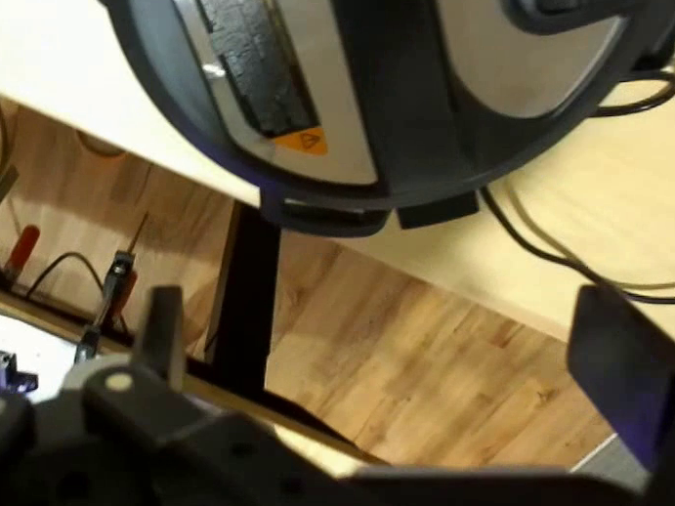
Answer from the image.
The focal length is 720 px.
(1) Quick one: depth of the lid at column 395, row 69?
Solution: The depth is 31.9 cm.
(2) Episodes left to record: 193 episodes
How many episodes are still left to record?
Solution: There are 193 episodes left to record.
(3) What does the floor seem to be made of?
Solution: The floor seems to be made of wood or wood-look planks.
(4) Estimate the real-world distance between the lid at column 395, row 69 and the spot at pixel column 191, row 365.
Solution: About 57.1 cm.
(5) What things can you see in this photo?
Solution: I can see a round black and silver appliance on a pale tabletop, black cables, a red-handled tool, a wood-look floor, a dark table leg and blurry dark gripper parts.
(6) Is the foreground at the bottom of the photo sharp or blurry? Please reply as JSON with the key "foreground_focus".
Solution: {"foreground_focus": "blurry"}
